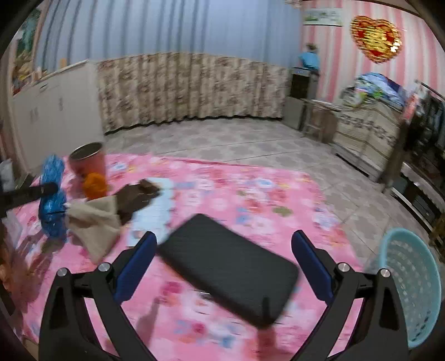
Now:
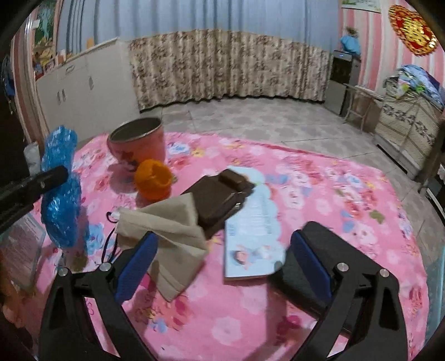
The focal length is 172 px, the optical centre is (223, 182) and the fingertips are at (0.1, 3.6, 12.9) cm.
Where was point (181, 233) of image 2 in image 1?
[106, 217]
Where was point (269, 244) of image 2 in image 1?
[159, 227]
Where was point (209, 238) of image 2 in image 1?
[124, 223]
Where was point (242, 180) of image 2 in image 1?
[149, 185]
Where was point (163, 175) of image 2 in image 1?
[101, 184]
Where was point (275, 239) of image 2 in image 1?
[162, 224]
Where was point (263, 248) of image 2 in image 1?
[154, 230]
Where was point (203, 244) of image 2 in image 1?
[118, 226]
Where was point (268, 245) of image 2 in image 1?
[158, 228]
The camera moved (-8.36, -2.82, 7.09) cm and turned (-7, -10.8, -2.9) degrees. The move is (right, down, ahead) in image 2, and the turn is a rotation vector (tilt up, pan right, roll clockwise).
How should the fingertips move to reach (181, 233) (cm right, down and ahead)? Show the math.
Match in image 1: (106, 217)
Lens distortion: too large to triangulate
Depth ≈ 13.2 cm
Right of the camera ≈ -3.4 cm
Down from the camera ≈ 4.1 cm
Offset = (right, down, depth) - fingertips = (-3.4, 4.1, 13.2) - (0.1, 3.6, 12.9) = (-3.5, 0.5, 0.3) cm
Would the fingertips close on that exact spot? maybe
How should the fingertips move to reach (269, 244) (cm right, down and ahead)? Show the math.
Match in image 1: (159, 227)
Lens distortion: too large to triangulate
Depth ≈ 14.2 cm
Right of the camera ≈ 4.1 cm
Down from the camera ≈ 5.5 cm
Offset = (right, down, depth) - fingertips = (4.1, 5.5, 14.2) - (0.1, 3.6, 12.9) = (4.0, 1.9, 1.3) cm
Would the fingertips close on that exact spot? no
